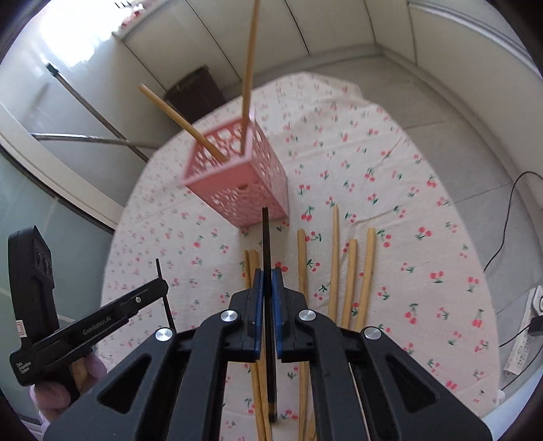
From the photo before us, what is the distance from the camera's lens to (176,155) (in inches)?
16.61

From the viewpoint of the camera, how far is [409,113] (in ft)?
1.74

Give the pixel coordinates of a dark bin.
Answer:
(197, 88)

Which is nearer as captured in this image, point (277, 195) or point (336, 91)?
point (277, 195)

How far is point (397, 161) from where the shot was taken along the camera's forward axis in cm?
20.7

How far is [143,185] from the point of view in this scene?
1.478 ft

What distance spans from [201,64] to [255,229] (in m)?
1.08

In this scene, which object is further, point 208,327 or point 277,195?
point 277,195

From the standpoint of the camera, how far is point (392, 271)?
0.16 meters

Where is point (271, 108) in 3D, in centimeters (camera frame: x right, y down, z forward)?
(0.7, -21.5, 34.7)

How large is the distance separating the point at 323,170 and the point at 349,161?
3.6 centimetres

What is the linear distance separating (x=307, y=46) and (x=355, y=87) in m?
0.76

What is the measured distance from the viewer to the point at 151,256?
31.2 centimetres

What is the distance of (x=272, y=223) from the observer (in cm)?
24.2

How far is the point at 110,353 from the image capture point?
259 millimetres

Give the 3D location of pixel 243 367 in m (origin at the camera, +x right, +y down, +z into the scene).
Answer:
(-0.024, 0.147, 0.178)

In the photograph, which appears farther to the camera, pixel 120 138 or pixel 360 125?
pixel 120 138

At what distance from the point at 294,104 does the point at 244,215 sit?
23.2 centimetres
